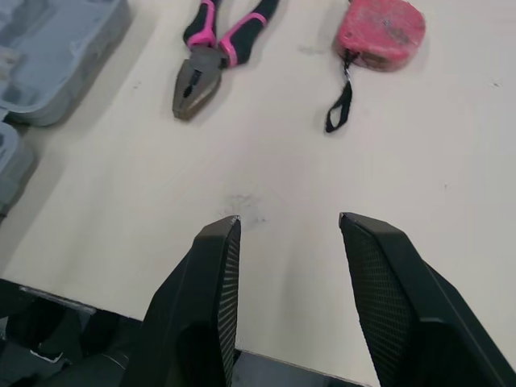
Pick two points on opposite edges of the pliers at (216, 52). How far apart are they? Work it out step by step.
Physical size ≈ 4.6 cm
Edges: (183, 34), (238, 65)
Apparent size = sqrt((238 - 183)^2 + (65 - 34)^2) = 63 px
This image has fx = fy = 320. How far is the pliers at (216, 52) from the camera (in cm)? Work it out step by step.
Depth = focal length * physical size / apparent size = 320 * 4.6 / 63 = 23.4 cm
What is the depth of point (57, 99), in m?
0.195
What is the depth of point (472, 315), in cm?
6.0
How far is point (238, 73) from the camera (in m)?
0.233
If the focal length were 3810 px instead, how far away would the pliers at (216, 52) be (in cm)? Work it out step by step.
Depth = focal length * physical size / apparent size = 3810 * 4.6 / 63 = 278.2 cm
